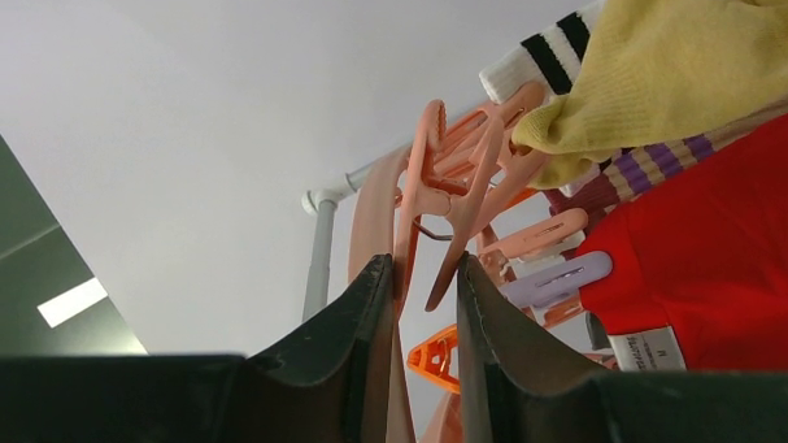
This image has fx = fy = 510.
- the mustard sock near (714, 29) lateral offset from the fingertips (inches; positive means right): 3.6
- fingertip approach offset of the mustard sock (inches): 2.5
